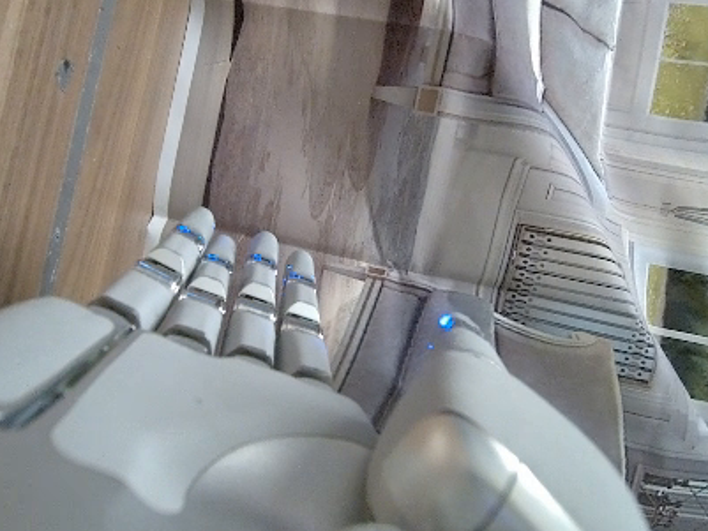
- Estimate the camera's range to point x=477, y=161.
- ~17.7 in.
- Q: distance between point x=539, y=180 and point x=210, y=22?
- ~15.7 in.
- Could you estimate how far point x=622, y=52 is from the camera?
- ~24.3 in.
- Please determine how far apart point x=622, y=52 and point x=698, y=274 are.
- ~12.3 in.
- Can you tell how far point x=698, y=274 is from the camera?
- ~24.4 in.
